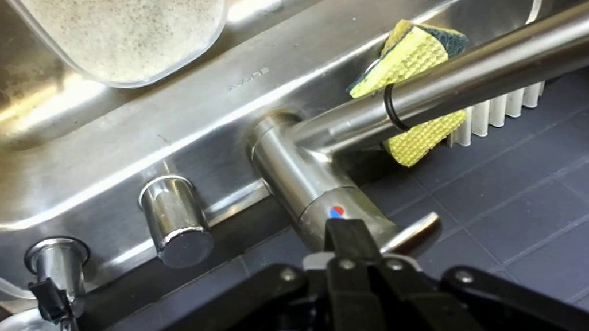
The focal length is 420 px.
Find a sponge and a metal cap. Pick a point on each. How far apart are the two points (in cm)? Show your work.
Sponge: pixel (404, 61), depth ~ 30.5 cm
Metal cap: pixel (178, 221), depth ~ 30.6 cm
Gap in the image plane ~ 20.1 cm
Depth gap = 30.6 - 30.5 = 0.1 cm
Total distance = sqrt(gap in the image plane**2 + depth gap**2) = sqrt(20.1**2 + 0.1**2) = 20.1 cm
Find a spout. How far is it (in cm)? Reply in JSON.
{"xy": [502, 69], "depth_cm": 20.5}
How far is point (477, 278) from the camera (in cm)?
11.9
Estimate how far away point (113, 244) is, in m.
0.369
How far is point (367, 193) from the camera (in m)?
0.443
